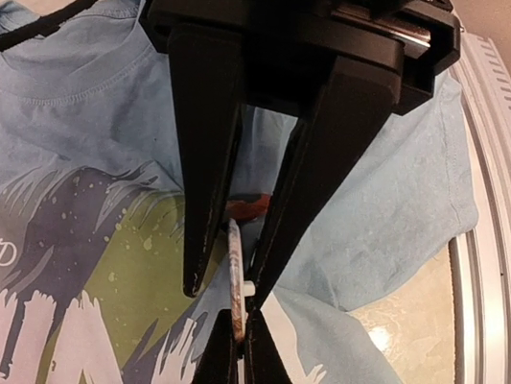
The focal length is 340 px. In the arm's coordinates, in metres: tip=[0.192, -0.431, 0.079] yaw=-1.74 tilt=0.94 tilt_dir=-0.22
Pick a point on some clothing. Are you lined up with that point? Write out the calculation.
Clothing: pixel (56, 202)
Going straight down, the gripper lands at: (230, 320)
Offset right in the image ≈ -0.099 m
Offset up in the image ≈ 0.060 m
Image right, in the arm's axes = (cos(yaw), sin(yaw)) = (cos(-1.74), sin(-1.74)) = (-0.168, -0.986)
Image up, in the arm's axes = (-sin(yaw), cos(yaw)) = (0.986, -0.168)
Move = offset right · image right + offset up · image up = -0.099 · (-0.168, -0.986) + 0.060 · (0.986, -0.168) = (0.076, 0.088) m
New position = tip + move = (0.192, -0.431) + (0.076, 0.088) = (0.268, -0.343) m
Distance to move = √(0.076² + 0.088²) = 0.116 m
Lined up (within 0.02 m)? 0.116 ≥ 0.02, so no
